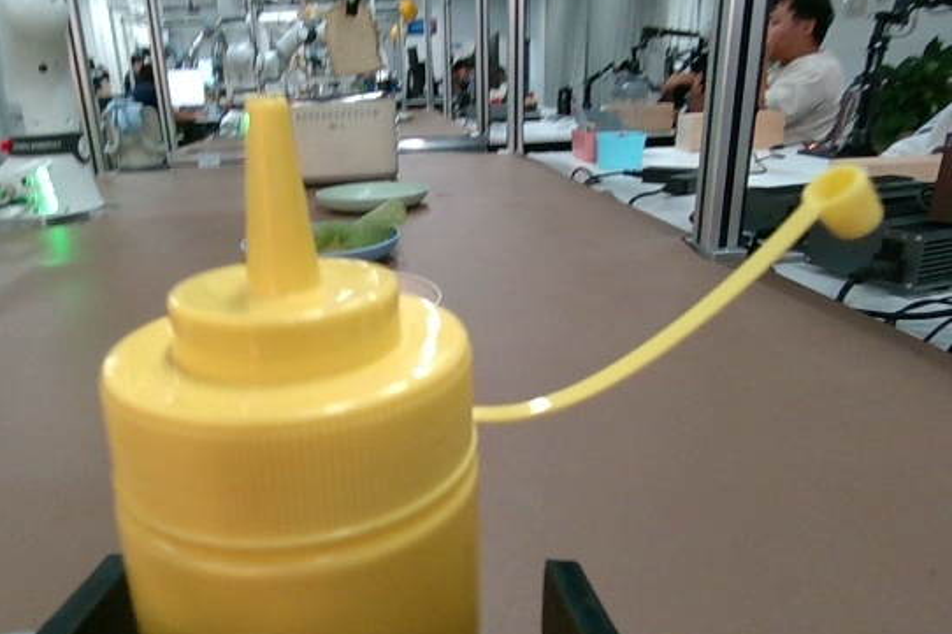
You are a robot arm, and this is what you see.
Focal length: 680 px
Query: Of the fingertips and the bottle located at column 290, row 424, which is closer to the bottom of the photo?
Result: the fingertips
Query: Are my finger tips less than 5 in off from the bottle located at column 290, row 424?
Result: yes
